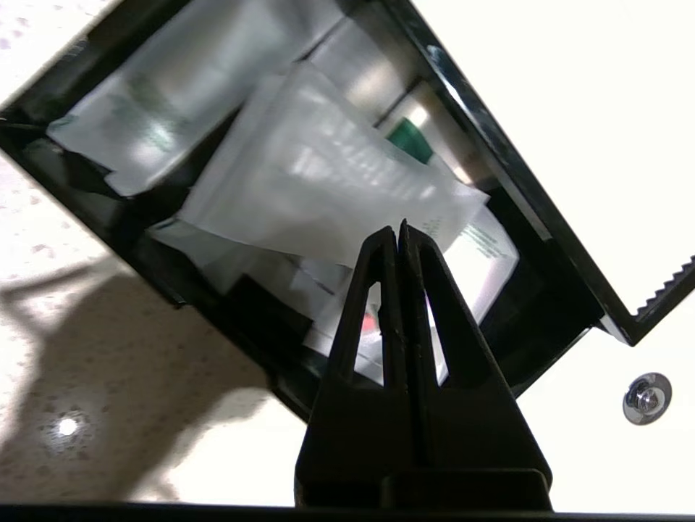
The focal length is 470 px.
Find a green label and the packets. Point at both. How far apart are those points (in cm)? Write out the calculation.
Green label: at (411, 140), depth ≈ 18.4 cm
Packets: at (322, 174), depth ≈ 16.9 cm
Difference in the image plane ≈ 3.7 cm
Depth difference = 18.4 - 16.9 = 1.5 cm
Distance = √(difference in the image plane² + depth difference²) = √(3.7² + 1.5²) = 4.0 cm
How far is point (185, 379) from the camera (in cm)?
22.1
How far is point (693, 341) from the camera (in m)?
0.446
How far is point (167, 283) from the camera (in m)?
0.156
